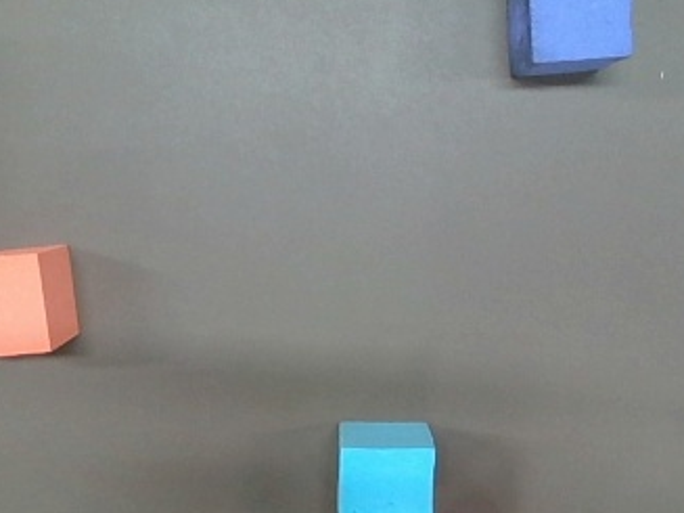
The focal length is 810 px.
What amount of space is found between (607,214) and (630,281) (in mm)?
49

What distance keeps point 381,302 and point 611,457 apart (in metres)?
0.200

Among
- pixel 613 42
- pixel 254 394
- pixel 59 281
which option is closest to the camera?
pixel 613 42

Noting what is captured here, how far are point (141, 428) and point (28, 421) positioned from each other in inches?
3.17

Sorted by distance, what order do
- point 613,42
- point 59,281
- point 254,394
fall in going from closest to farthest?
point 613,42 → point 59,281 → point 254,394

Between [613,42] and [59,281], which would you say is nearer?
[613,42]

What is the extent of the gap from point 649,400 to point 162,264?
1.156ft

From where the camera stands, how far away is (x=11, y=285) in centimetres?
48.7

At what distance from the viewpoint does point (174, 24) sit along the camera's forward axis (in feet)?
1.766

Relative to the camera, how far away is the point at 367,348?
0.559 m

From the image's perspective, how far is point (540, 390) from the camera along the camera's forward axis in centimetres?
56.4

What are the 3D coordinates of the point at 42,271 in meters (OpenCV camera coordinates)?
(-0.184, 0.009, 0.495)

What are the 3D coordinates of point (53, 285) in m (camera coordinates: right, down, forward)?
(-0.183, 0.019, 0.510)

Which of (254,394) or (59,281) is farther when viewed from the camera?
(254,394)

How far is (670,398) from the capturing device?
566mm

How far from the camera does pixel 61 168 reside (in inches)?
21.47

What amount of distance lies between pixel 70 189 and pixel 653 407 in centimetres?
43.0

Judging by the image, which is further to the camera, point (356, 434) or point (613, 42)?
point (356, 434)

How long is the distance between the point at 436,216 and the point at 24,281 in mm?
267

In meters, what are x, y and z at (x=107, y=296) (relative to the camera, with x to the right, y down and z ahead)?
(-0.161, 0.028, 0.554)

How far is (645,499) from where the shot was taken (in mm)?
573

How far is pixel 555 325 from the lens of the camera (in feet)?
1.836

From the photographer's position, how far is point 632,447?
0.569 meters
